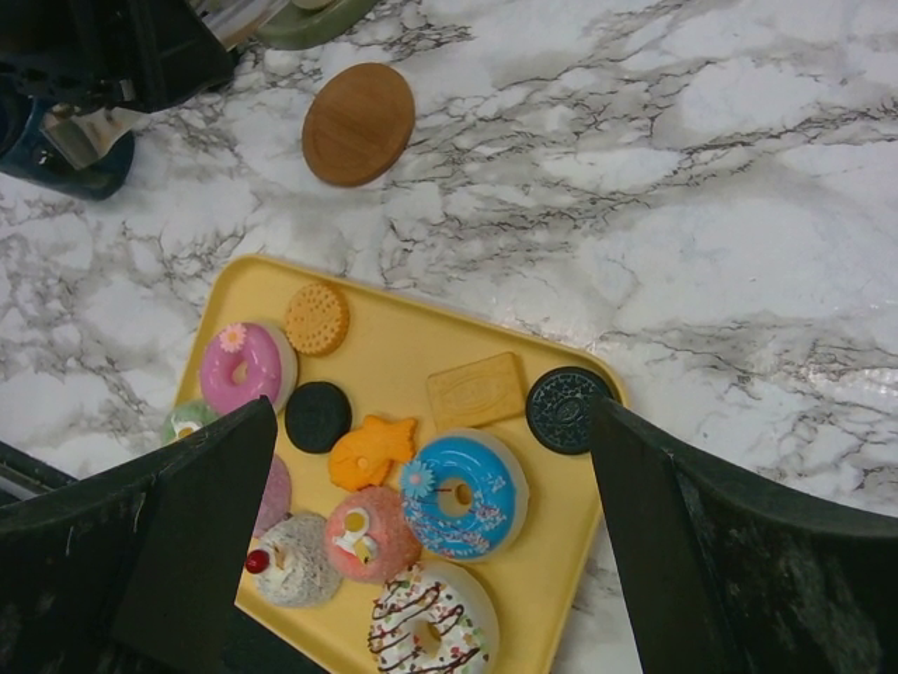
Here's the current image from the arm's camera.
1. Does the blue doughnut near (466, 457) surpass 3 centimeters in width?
yes
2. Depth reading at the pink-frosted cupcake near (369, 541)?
around 30 centimeters
